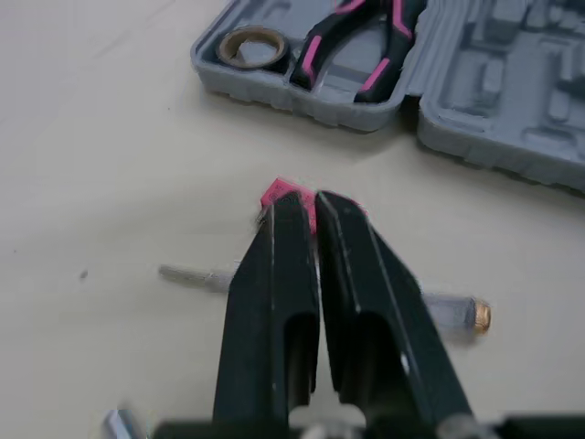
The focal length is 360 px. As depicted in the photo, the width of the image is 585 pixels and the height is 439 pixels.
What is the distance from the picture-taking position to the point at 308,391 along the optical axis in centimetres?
6.5

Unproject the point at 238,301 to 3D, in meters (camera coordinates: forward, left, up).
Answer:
(0.063, 0.010, -0.015)

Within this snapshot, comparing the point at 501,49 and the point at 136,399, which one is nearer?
the point at 136,399

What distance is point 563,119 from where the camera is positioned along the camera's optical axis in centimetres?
17.4

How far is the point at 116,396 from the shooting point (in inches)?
5.36

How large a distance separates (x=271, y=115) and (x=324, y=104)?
0.035 m

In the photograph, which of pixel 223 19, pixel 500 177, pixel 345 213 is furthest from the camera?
pixel 223 19

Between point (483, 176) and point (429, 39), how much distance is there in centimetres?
9.5

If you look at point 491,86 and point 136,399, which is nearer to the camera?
point 136,399

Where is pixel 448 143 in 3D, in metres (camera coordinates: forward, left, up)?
(0.173, -0.075, 0.036)

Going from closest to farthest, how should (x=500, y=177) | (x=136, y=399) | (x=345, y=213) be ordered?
(x=345, y=213)
(x=136, y=399)
(x=500, y=177)

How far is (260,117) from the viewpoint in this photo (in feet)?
0.680

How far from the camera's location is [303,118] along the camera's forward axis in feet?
0.666

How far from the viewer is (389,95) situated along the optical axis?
195 mm

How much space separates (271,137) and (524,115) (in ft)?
0.421

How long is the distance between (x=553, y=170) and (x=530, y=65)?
0.074m

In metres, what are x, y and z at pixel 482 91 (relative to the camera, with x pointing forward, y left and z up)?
(0.176, -0.094, 0.063)

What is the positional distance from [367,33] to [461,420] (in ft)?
0.725

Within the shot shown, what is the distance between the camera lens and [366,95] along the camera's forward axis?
18.6 cm

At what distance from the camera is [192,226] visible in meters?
0.175

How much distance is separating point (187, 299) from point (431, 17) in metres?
0.217

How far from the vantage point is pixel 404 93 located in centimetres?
18.9
